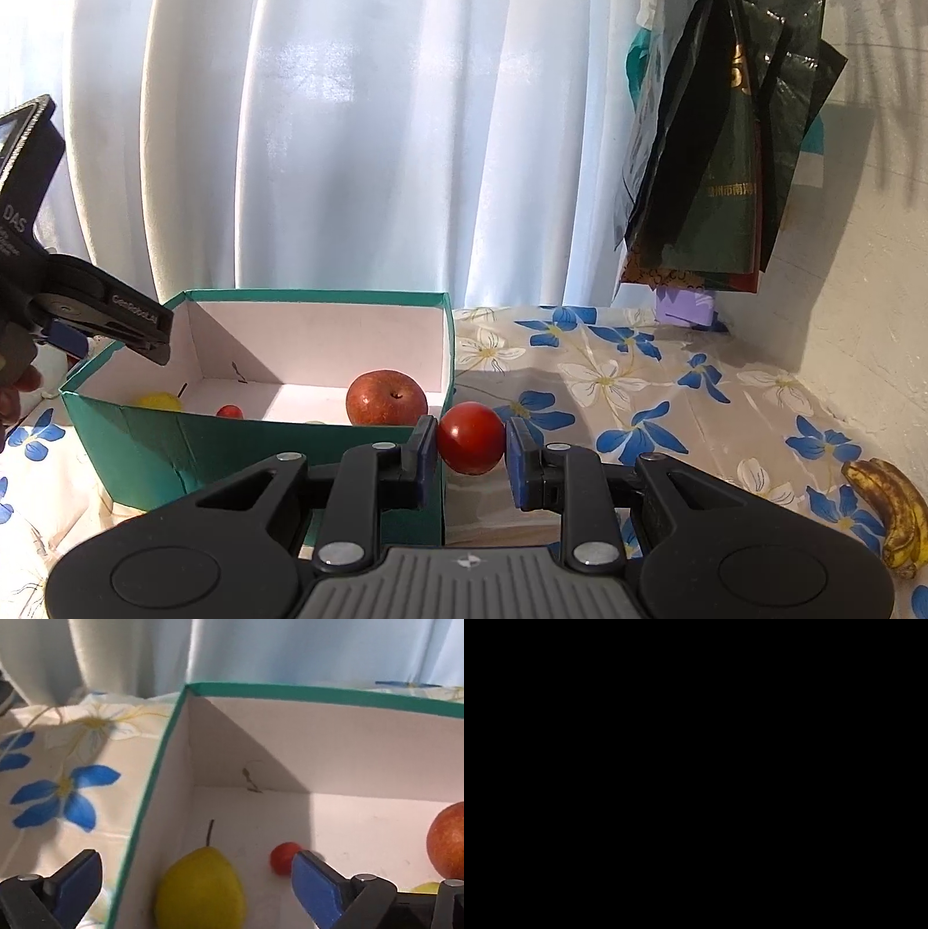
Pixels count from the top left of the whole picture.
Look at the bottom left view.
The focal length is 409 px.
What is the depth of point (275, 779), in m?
0.346
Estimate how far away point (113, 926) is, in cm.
16.3
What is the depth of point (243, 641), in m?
0.459
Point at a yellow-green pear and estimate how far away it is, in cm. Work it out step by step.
Location: (199, 903)
Edges: (171, 865), (242, 928)
Size in the image = √((242 - 171)² + (928 - 865)²) = 95 px
True size ≈ 5.7 cm
Distance = focal length × true size / size in the image = 409 × 5.7 / 95 = 24.5 cm
